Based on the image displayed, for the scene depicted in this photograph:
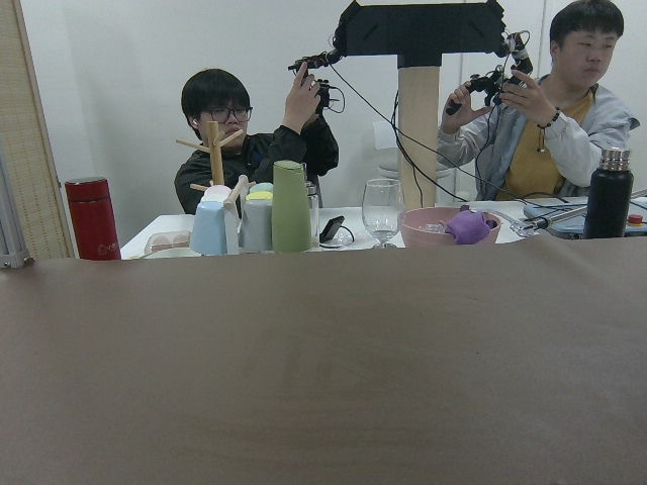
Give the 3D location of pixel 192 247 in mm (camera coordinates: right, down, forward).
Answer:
(-237, 3, 846)

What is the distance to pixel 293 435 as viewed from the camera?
0.361 m

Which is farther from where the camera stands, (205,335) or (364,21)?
(364,21)

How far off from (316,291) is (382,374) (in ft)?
0.653

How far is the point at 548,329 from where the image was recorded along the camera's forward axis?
49.7 cm

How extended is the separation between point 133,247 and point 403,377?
0.881 metres

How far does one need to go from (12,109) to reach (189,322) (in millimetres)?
1441

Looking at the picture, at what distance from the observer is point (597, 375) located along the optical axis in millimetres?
420

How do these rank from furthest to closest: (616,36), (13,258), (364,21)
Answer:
1. (616,36)
2. (364,21)
3. (13,258)

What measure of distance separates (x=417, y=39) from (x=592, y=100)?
2.324 feet

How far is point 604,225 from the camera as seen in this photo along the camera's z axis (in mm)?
897

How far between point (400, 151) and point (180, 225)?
644 millimetres

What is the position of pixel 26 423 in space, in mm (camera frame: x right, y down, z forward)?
(-244, 147, 383)

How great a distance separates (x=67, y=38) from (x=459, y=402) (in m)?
2.660

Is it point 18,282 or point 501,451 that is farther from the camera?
point 18,282

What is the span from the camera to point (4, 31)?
4.958 feet

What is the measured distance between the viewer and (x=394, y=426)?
367mm

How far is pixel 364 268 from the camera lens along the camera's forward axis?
2.238ft

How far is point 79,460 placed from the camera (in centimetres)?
34.4

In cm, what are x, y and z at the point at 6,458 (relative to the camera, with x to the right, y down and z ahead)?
(-23.7, 15.9, 34.8)

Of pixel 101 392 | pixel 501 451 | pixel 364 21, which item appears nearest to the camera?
pixel 501 451

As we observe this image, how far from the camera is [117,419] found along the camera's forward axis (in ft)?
1.266

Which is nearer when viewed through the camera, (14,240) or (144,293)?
(144,293)
